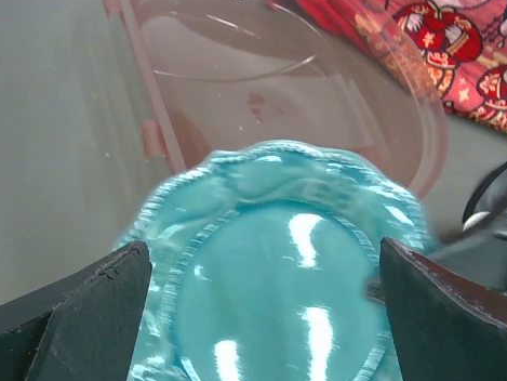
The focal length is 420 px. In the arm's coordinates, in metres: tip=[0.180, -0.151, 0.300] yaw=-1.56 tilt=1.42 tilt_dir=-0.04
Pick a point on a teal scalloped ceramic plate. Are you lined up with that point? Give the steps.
Teal scalloped ceramic plate: at (263, 356)
Where the gripper would land if lowered vertically: (206, 328)
Gap right in the picture ≈ 0.034 m
Gap up in the picture ≈ -0.014 m
Picture right, in the arm's axes = (cos(yaw), sin(yaw)) = (cos(-1.56), sin(-1.56)) = (0.011, -1.000)
Picture up, in the arm's axes = (-sin(yaw), cos(yaw)) = (1.000, 0.011)
Move = gap right · picture right + gap up · picture up = 0.034 · (0.011, -1.000) + (-0.014) · (1.000, 0.011) = (-0.014, -0.034) m
New position = tip + move = (0.180, -0.151) + (-0.014, -0.034) = (0.166, -0.185) m
Length of the move = √((-0.014)² + (-0.034)²) = 0.037 m
Lined up (within 0.02 m)? 0.037 ≥ 0.02, so no
